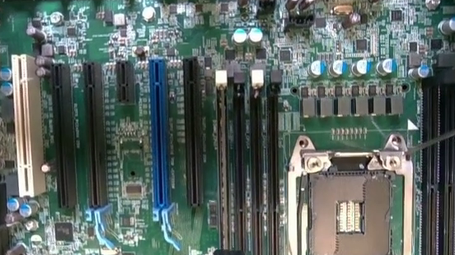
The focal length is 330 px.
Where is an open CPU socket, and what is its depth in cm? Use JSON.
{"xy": [349, 220], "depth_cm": 20.2}
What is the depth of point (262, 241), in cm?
20.5
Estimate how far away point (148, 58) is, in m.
0.203
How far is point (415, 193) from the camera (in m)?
0.199
